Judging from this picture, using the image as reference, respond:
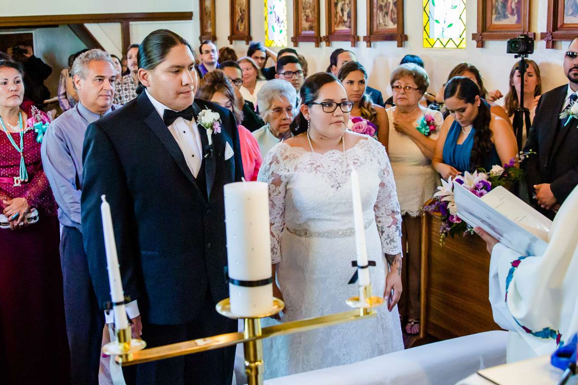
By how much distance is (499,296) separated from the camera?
2166 mm

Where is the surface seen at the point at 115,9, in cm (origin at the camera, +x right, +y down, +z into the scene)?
(-313, -331, 1385)

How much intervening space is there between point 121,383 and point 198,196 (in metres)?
1.12

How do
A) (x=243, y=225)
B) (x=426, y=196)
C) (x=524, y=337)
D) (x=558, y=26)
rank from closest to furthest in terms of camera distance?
(x=243, y=225), (x=524, y=337), (x=426, y=196), (x=558, y=26)

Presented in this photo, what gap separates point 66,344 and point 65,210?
35.1 inches

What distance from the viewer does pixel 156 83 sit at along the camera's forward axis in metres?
2.62

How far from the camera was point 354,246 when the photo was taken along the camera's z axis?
3.17 m

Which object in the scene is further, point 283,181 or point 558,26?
point 558,26

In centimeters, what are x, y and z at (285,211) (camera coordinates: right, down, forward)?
(-2, 8, 311)

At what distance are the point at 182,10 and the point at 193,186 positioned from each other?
1247 cm

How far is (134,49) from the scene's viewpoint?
888 centimetres

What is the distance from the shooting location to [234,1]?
42.2ft

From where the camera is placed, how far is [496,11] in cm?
735

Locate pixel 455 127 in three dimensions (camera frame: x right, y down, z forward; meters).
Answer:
(0.97, -0.38, 4.65)

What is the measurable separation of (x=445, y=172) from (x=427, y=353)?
2.30 m

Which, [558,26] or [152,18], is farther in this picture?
[152,18]

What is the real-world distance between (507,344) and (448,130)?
2.29 meters

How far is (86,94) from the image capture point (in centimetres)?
360

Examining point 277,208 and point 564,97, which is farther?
point 564,97

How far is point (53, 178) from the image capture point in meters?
3.57

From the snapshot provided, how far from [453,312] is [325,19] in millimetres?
6423

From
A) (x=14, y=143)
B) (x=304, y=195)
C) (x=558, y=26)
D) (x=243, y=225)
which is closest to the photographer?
(x=243, y=225)

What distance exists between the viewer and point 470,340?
102 inches
